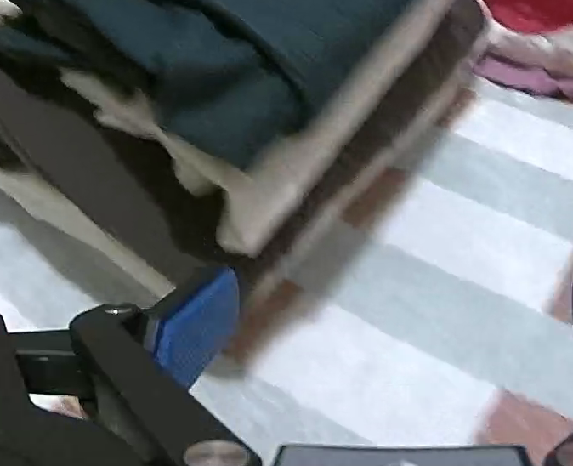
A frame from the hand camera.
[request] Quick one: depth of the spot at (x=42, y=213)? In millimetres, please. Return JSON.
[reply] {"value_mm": 422}
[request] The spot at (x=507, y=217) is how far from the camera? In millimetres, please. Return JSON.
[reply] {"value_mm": 428}
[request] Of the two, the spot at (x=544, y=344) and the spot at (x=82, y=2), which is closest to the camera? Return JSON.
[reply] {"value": "spot at (x=82, y=2)"}
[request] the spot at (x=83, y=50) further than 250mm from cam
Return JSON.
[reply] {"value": true}
